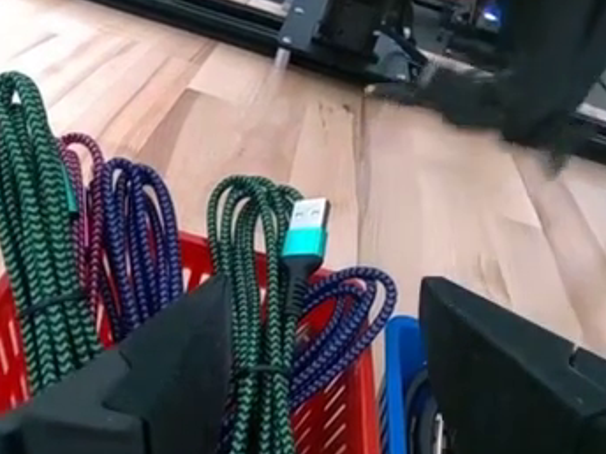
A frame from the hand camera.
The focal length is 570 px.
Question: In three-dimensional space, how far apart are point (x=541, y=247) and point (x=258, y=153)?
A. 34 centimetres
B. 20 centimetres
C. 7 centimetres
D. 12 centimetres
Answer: B. 20 centimetres

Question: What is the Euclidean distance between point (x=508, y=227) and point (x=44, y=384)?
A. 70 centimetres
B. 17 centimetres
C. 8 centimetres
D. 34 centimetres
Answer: D. 34 centimetres

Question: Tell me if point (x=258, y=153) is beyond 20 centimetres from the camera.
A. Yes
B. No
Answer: A. Yes

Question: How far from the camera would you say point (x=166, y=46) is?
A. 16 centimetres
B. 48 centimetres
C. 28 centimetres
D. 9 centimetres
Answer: B. 48 centimetres

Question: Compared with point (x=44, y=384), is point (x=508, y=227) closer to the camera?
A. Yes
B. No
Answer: B. No

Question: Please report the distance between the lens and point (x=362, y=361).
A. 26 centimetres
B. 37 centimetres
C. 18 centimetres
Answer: C. 18 centimetres

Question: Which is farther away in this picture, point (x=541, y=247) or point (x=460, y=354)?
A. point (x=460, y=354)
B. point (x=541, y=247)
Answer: B. point (x=541, y=247)

